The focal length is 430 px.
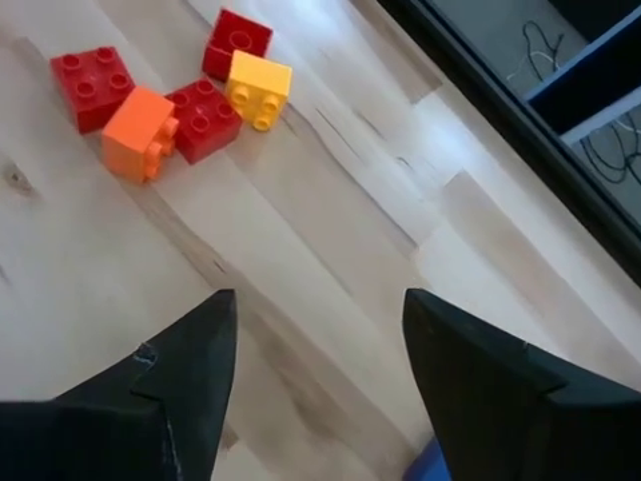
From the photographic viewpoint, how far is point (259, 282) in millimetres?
217

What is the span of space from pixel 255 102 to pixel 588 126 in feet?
3.408

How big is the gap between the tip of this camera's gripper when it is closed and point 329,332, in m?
0.116

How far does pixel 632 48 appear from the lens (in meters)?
0.895

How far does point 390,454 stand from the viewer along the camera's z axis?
0.213m

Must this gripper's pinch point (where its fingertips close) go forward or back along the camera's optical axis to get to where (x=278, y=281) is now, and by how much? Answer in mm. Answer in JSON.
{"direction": "forward", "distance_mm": 112}

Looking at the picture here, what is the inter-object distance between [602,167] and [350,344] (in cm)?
199.6

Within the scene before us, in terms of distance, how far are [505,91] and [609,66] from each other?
2.658ft

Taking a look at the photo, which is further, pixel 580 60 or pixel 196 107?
pixel 580 60

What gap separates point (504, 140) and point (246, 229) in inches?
8.35

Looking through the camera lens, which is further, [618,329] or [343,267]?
[618,329]

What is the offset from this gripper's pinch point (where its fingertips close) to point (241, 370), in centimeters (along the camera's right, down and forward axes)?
(-4.0, 4.2, 8.9)

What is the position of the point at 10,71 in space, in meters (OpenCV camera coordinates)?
(-0.155, -0.084, 0.204)

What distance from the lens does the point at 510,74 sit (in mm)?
1809

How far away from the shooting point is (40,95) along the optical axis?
0.206 meters

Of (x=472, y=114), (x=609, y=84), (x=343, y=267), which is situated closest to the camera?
(x=343, y=267)

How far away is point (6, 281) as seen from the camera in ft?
0.569

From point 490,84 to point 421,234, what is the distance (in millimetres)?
131

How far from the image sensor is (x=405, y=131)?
29.3 centimetres

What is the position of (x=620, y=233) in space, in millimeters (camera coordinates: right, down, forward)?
(208, -5, 316)

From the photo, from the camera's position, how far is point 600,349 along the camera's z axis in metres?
0.290

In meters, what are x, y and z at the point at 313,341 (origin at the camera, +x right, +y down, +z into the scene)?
(-0.004, 0.050, 0.218)

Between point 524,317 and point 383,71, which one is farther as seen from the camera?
point 383,71

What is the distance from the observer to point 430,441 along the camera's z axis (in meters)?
0.223

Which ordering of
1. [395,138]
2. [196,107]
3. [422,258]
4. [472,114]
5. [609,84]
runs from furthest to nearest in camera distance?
[609,84], [472,114], [395,138], [422,258], [196,107]

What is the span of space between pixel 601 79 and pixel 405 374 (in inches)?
39.30

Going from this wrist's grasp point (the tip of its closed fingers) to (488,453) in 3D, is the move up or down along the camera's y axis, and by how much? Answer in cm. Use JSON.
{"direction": "down", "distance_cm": 1.8}
